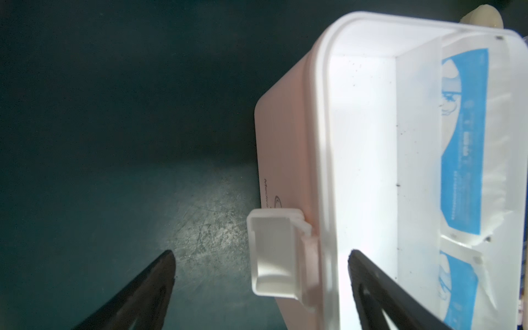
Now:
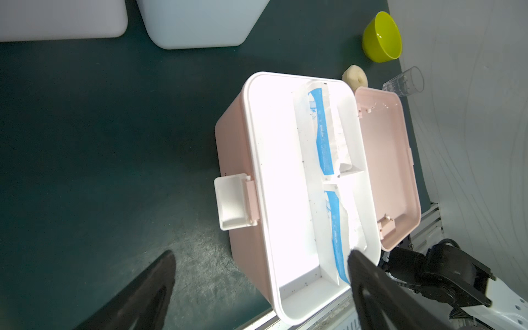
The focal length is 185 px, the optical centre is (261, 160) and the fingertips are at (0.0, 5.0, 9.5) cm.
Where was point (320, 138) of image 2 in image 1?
[456, 157]
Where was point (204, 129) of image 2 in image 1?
[240, 111]
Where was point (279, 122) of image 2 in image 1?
[367, 113]
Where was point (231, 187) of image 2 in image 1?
[275, 231]
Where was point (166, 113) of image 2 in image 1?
[191, 87]
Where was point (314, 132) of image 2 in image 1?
[441, 142]
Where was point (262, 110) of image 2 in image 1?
[340, 90]
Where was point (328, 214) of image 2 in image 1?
[441, 293]
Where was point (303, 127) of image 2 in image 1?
[412, 127]
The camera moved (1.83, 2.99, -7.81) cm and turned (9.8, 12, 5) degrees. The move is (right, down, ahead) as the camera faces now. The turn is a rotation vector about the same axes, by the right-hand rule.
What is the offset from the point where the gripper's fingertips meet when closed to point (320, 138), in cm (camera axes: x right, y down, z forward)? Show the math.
Same point in image 1: (456, 157)
Lens distortion: small
With the camera's turn undone = (456, 157) rotated by (-9.8, -12, -5) degrees = (389, 174)
Parallax in x = 389 - 320 = 69 px
Pixels from centre = 389 - 261 = 128 px
Depth = (focal length * move right - pixels from centre * move ahead) / parallax = (185 * 1.83 - 128 * (-7.81)) / 69 = (338.55 - (-999.68)) / 69 = 1338.23 / 69 = 19.4 cm
Right of the camera ≈ 6.2 cm
Down from the camera ≈ -2.1 cm
Offset = (right, down, depth) - fingertips = (6.2, -2.1, 19.4) - (0.0, 5.0, 9.5) = (6.2, -7.1, 9.9) cm
Would closing now pinch that exact spot? no
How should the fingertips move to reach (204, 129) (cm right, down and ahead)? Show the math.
Same point in image 1: (240, 111)
Lens distortion: small
With the camera's turn undone = (240, 111) rotated by (-9.8, -12, -5) degrees = (197, 146)
Parallax in y = 146 - 129 = 17 px
Pixels from centre = 146 - 160 = -14 px
Depth = (focal length * move down - pixels from centre * move ahead) / parallax = (185 * 2.99 - (-14) * (-7.81)) / 17 = (553.15 - 109.34) / 17 = 443.81 / 17 = 26.1 cm
Right of the camera ≈ -8.0 cm
Down from the camera ≈ -4.0 cm
Offset = (right, down, depth) - fingertips = (-8.0, -4.0, 26.1) - (0.0, 5.0, 9.5) = (-8.0, -9.0, 16.6) cm
Would closing now pinch that exact spot? no
